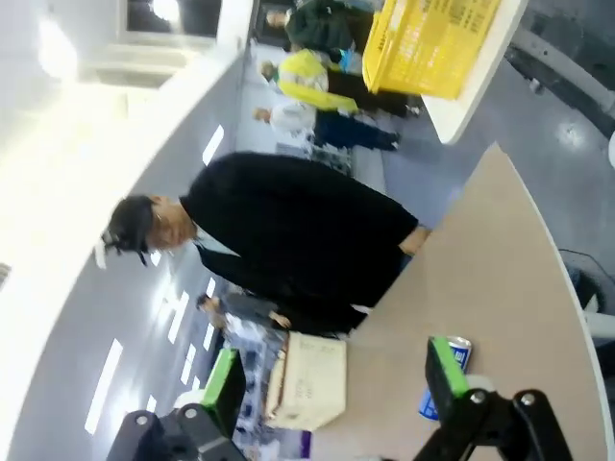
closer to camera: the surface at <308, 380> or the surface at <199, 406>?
surface at <199, 406>
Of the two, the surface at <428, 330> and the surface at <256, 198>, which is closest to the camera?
surface at <428, 330>
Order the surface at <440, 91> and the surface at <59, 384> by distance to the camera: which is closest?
surface at <440, 91>
